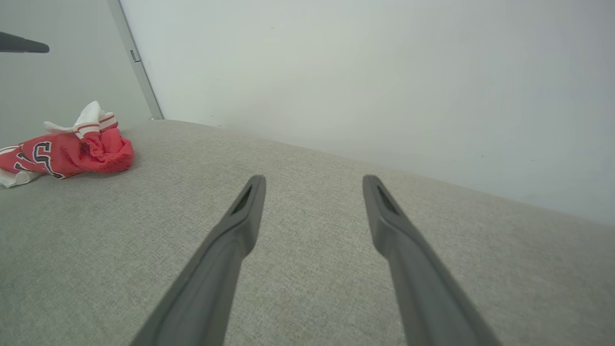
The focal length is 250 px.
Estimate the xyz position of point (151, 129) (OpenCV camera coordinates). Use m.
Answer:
(-0.309, -0.087, 0.477)

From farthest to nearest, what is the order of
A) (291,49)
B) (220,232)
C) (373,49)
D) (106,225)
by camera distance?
1. (291,49)
2. (373,49)
3. (106,225)
4. (220,232)

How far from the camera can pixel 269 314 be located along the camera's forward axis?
159 mm

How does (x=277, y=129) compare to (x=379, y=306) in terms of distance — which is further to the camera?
(x=277, y=129)

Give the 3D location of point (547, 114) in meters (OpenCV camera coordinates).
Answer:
(0.345, -0.084, 0.330)

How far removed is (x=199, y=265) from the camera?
0.068m

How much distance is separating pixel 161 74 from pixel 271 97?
1.448 ft

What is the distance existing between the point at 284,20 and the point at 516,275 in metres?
0.515

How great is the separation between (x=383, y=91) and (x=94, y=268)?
0.453 meters

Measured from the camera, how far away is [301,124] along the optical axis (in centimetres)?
56.6

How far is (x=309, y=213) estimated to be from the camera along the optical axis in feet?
0.780

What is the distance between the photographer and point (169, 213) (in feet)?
0.801

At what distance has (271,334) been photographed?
0.488ft

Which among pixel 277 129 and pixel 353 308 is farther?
pixel 277 129

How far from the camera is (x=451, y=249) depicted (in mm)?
197

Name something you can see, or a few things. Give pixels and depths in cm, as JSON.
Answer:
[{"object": "garment", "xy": [68, 152], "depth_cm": 30.6}]

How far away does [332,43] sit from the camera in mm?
440

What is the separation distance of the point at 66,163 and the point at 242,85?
1.283ft
